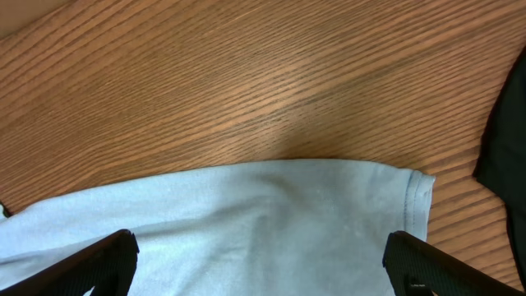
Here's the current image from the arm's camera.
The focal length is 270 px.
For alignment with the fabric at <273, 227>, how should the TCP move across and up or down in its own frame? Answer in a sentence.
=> The sideways and vertical offset from the gripper's axis to the fabric at <273, 227> is 0.010 m to the right and 0.084 m down.
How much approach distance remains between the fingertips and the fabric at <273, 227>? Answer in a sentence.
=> Projected onto the approach axis, the distance from the fingertips to the fabric at <273, 227> comes to 0.105 m.
